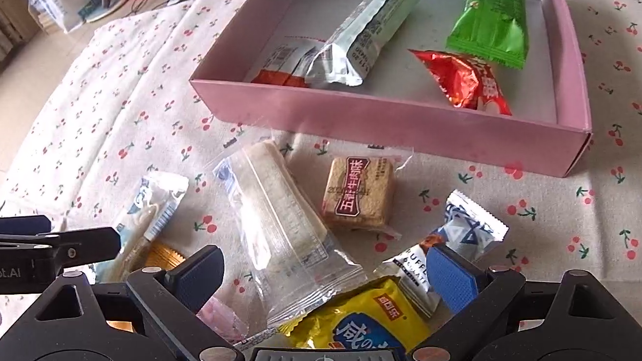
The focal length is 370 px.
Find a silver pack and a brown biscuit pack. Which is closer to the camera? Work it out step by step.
Silver pack: at (369, 30), depth ~ 24.4 cm
Brown biscuit pack: at (359, 194), depth ~ 19.2 cm
Compare the depths: 19.2 < 24.4
Closer: brown biscuit pack
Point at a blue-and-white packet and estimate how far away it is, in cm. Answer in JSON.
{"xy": [466, 230], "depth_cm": 16.7}
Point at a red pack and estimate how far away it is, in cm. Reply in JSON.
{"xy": [466, 79], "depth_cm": 20.1}
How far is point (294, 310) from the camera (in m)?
0.153
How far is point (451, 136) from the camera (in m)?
0.195
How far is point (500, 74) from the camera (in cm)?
23.9
